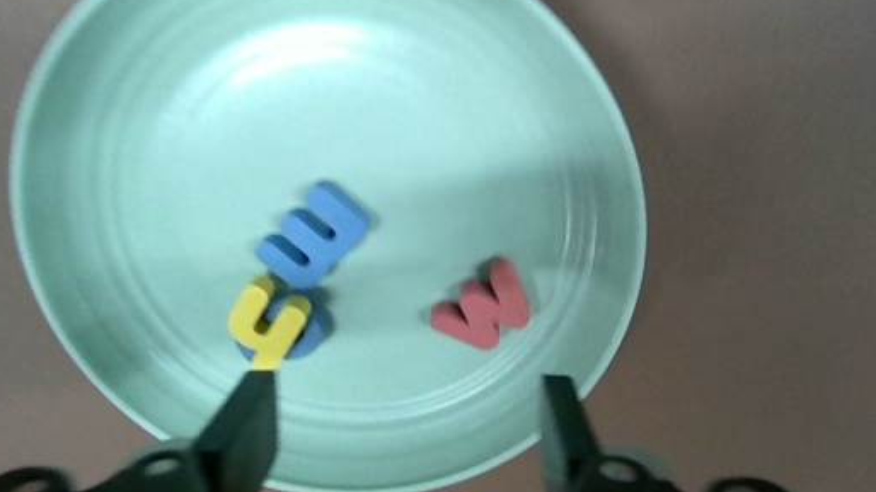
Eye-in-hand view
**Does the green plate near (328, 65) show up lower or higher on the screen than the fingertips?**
The green plate near (328, 65) is higher in the 2D image.

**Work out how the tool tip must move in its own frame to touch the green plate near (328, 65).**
Shift 29 mm to the left, 92 mm up and 54 mm forward.

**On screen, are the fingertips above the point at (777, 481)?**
Yes.

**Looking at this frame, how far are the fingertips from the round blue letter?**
Close to 83 mm.

